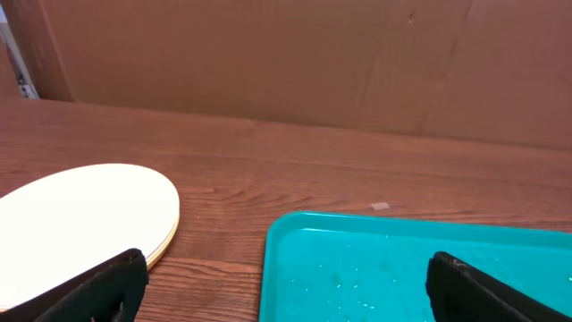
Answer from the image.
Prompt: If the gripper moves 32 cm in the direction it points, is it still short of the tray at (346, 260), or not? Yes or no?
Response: no

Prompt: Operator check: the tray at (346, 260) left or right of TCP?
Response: Easy: right.

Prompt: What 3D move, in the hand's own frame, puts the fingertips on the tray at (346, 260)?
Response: Shift 6.3 cm right, 15.8 cm down and 16.1 cm forward.

